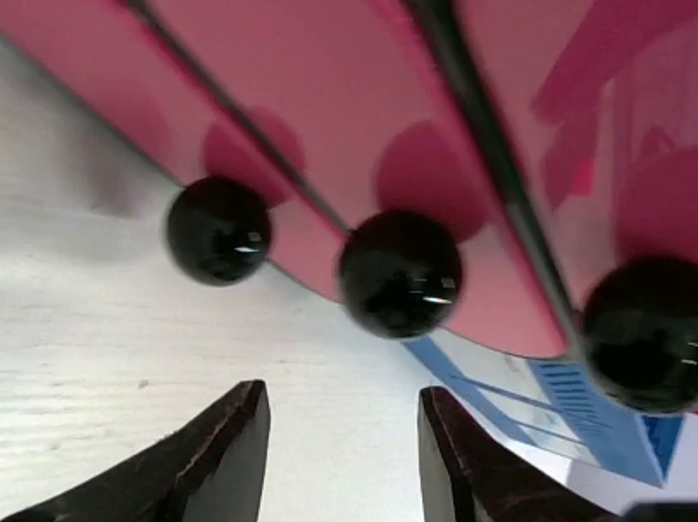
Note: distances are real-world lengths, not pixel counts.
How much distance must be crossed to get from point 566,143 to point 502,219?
3.1cm

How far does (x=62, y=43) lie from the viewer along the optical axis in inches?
5.92

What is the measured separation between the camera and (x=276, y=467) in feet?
0.96

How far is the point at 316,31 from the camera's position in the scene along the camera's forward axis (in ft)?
0.35

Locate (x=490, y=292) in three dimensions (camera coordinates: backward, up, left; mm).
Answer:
(-176, -8, -37)

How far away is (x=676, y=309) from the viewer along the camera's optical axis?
0.366 feet

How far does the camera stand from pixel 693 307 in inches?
4.38

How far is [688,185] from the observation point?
102mm

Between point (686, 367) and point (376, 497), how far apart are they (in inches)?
11.66

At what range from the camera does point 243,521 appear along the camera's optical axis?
118 mm

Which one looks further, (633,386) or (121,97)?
(121,97)

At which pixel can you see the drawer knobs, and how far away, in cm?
(398,271), 13.5 cm

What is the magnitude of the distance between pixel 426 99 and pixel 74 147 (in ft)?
0.38

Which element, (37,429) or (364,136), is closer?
(364,136)

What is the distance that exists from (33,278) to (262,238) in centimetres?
6.3

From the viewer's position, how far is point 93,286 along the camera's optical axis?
200 millimetres

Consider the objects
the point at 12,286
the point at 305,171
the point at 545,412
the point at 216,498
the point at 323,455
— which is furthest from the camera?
the point at 545,412

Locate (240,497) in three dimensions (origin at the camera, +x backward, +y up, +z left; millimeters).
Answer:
(-116, -41, 19)
